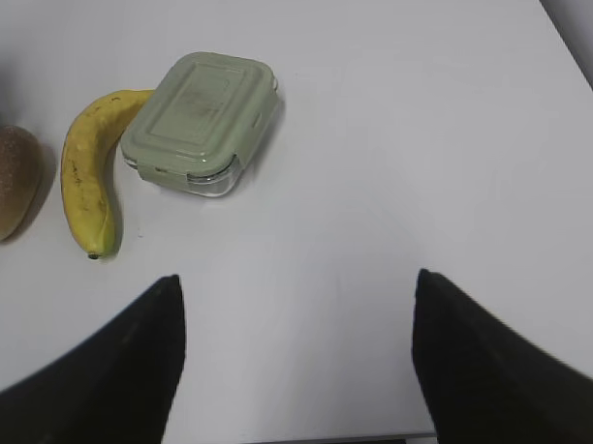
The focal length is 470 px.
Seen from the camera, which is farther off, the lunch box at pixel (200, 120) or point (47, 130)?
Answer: point (47, 130)
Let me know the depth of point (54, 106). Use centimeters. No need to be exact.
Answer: 51
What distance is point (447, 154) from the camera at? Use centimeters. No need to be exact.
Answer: 43
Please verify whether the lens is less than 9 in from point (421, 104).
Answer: no
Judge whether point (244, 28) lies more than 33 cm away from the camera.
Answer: yes
